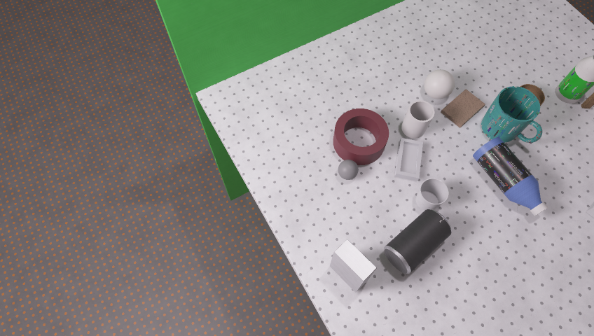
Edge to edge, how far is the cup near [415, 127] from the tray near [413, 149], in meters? 0.014
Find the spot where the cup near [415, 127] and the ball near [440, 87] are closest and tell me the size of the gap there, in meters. 0.054
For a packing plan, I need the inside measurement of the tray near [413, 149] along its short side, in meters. 0.033
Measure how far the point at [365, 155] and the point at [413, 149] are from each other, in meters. 0.126
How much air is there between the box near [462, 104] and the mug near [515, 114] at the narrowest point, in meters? 0.016
